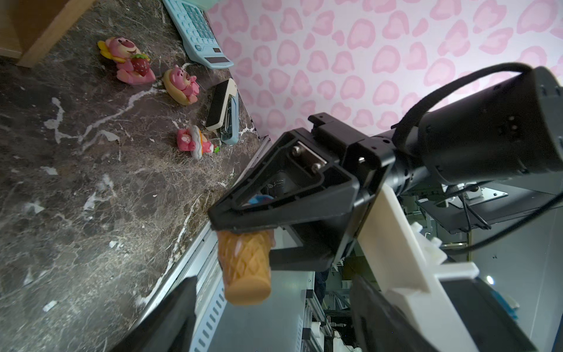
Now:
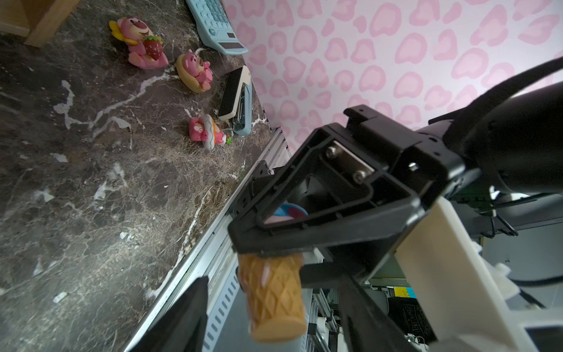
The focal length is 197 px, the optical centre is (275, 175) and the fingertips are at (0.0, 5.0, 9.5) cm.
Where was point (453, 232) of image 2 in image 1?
[393, 212]
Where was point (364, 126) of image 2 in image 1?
[321, 129]
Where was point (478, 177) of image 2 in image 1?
[428, 174]
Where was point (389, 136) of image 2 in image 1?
[339, 136]
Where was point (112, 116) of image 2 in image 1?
[101, 129]
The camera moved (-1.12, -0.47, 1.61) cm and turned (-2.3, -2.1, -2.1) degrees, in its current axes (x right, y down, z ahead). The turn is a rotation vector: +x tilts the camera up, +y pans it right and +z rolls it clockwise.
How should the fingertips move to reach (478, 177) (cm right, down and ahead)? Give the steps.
In image 1: (428, 174)
Lens distortion: small
With the camera's turn undone = (428, 174) rotated by (2.3, 2.1, 2.1) degrees = (440, 172)
Shift in x = 440 - 478 = -38 px
Pixels from centre = 440 - 275 = 165 px
Depth = (focal length * move right - pixels from centre * move ahead) / shift = (197 * (-1.12) - 165 * 1.61) / (-38) = (-220.64 - 265.65) / (-38) = -486.29 / (-38) = 12.8 cm
Right of the camera = (x - centre x) * depth / focal length = (478 - 275) * 12.8 / 197 = 13.2 cm
Down from the camera = (y - centre y) * depth / focal length = (177 - 175) * 12.8 / 197 = 0.1 cm
From the fingertips = (right, down, depth) - fingertips = (13.2, 0.1, 12.8) - (0.0, 5.0, 9.5) = (13.2, -4.9, 3.3) cm
Would the fingertips close on that exact spot? no
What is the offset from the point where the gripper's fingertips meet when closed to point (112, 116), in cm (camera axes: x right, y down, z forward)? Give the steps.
In image 1: (101, 129)
Lens distortion: small
With the camera's turn undone = (101, 129) rotated by (2.3, 2.1, 2.1) degrees = (114, 116)
Shift in x = 114 - 112 = 2 px, too small to triangulate
Estimated depth ~ 23.3 cm
Right of the camera ~ -19.2 cm
Down from the camera ~ -6.6 cm
From the fingertips = (right, down, depth) - fingertips = (-19.2, -6.6, 23.3) - (0.0, 5.0, 9.5) = (-19.2, -11.6, 13.8) cm
Would the fingertips close on that exact spot? no
